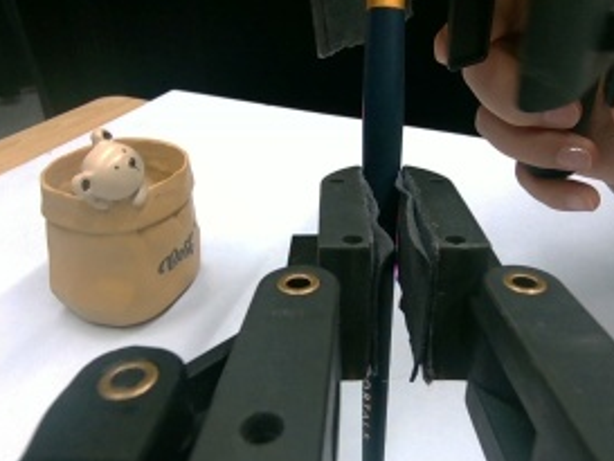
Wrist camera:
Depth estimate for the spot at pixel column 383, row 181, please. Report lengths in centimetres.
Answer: 9.4 cm
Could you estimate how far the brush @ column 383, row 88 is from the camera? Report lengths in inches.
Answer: 3.5 in
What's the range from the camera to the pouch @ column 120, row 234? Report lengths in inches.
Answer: 9.7 in
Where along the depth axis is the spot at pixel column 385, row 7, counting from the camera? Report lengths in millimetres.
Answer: 91 mm
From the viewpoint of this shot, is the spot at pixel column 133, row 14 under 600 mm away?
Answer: no
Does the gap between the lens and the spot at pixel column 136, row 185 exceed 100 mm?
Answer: yes
